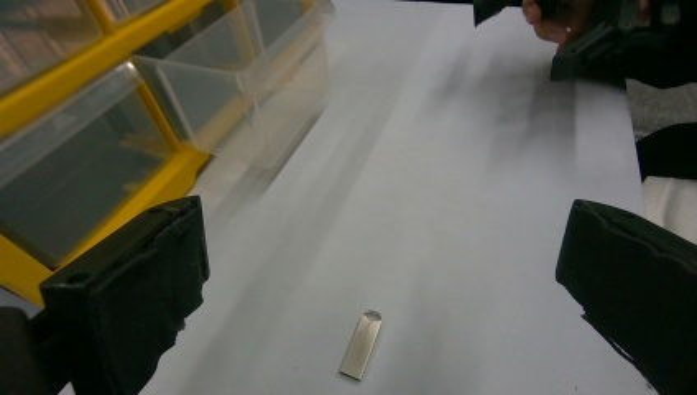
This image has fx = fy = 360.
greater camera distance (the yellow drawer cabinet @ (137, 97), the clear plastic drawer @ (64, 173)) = yellow drawer cabinet
